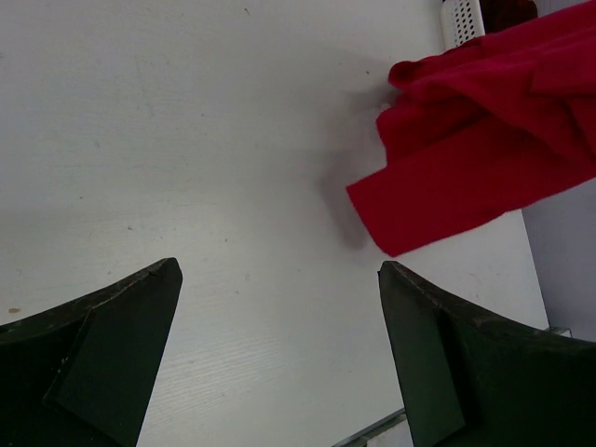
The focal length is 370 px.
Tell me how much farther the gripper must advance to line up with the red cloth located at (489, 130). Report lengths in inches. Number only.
8.9

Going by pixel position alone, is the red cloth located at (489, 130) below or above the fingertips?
above

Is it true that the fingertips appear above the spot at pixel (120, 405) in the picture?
yes

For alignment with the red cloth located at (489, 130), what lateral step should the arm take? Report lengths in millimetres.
right 203

